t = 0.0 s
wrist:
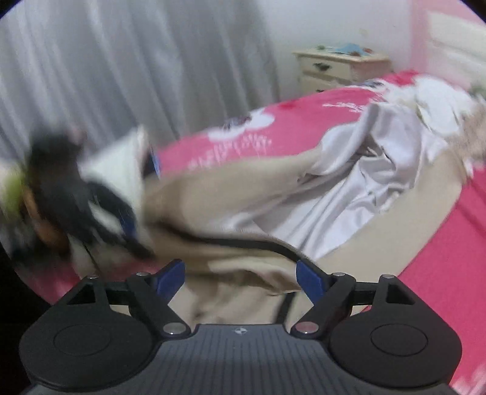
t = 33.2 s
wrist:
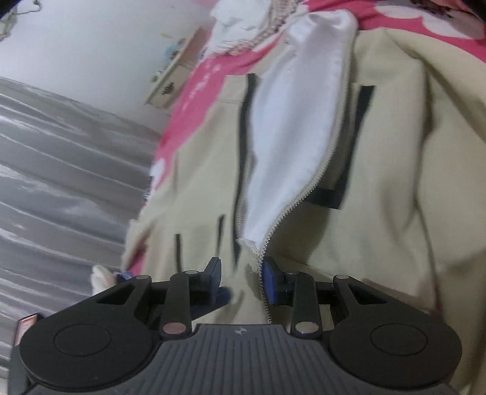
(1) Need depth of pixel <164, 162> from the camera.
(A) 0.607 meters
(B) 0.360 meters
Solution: (A)
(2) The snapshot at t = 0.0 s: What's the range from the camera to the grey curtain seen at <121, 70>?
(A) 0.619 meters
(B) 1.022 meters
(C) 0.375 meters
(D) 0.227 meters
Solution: (B)
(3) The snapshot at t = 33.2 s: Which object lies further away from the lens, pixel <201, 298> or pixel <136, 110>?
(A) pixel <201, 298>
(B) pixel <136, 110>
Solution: (B)
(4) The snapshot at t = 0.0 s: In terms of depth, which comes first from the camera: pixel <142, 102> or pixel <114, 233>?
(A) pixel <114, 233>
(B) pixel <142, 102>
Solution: (A)
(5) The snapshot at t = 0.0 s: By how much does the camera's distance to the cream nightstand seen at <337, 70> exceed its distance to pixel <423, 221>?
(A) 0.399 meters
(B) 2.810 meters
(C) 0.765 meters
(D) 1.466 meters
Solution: (C)
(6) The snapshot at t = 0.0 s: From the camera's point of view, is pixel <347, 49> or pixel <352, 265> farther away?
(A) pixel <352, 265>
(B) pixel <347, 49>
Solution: (B)
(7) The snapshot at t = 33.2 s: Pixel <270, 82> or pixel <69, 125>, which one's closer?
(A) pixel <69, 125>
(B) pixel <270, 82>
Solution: (B)
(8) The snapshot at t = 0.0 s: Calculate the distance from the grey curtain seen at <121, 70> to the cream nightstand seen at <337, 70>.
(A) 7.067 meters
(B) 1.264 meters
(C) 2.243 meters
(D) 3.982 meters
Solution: (B)
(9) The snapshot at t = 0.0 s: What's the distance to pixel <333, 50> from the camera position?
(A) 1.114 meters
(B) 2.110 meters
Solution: (A)
